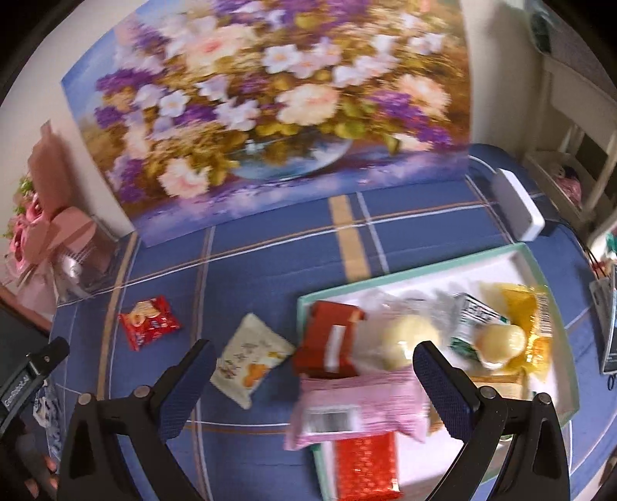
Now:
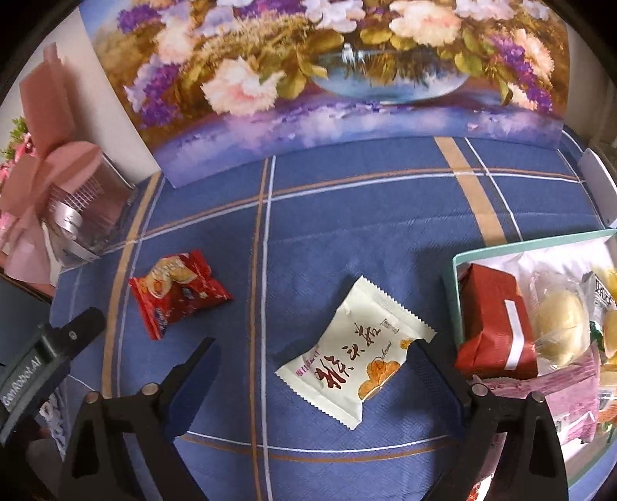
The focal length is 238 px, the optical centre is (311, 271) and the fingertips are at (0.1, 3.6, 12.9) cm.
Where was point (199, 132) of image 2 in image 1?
[161, 209]
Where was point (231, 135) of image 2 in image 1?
[182, 211]
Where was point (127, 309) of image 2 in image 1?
[116, 335]
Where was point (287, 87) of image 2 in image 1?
[214, 177]
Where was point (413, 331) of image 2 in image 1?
[280, 347]
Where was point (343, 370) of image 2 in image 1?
[234, 368]
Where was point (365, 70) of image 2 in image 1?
[264, 158]
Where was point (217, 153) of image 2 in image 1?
[175, 224]
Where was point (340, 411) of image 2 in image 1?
[236, 395]
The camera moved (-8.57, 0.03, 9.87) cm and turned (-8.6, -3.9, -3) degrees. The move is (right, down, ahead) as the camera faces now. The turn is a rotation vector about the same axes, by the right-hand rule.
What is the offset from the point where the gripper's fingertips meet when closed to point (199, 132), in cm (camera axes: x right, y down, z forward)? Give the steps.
Match in image 1: (161, 209)
Lens distortion: too large to triangulate
Depth by eye ≈ 21.9 cm
Right of the camera ≈ -13.1 cm
Down from the camera ≈ -16.2 cm
Offset = (right, down, depth) − fingertips = (-13.1, -16.2, 21.9) − (0.1, 3.6, 12.9) = (-13.2, -19.8, 9.0) cm
Is that point where the fingertips would close? no
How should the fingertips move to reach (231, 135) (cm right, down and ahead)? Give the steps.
Match in image 1: (182, 211)
Lens distortion: too large to triangulate
Depth by eye ≈ 22.7 cm
Right of the camera ≈ -9.2 cm
Down from the camera ≈ -15.5 cm
Offset = (right, down, depth) − fingertips = (-9.2, -15.5, 22.7) − (0.1, 3.6, 12.9) = (-9.3, -19.1, 9.8) cm
Is that point where the fingertips would close? no
